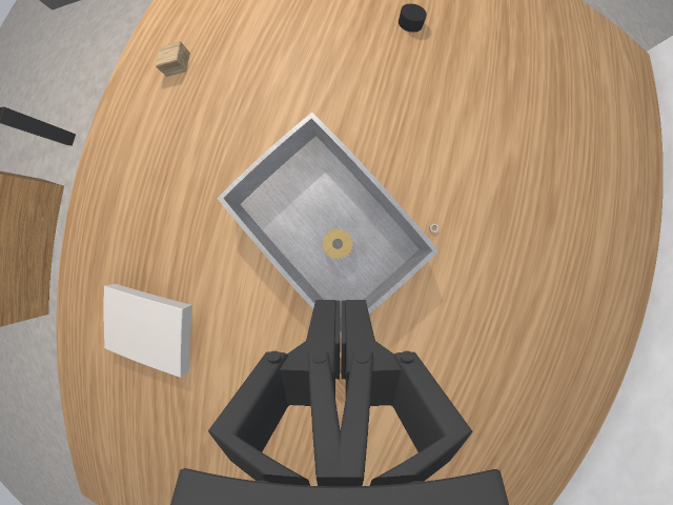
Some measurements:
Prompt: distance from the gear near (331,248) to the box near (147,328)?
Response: roughly 25.3 cm

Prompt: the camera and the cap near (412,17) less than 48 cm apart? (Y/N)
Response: Y

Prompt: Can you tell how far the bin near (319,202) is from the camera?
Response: roughly 33.9 cm

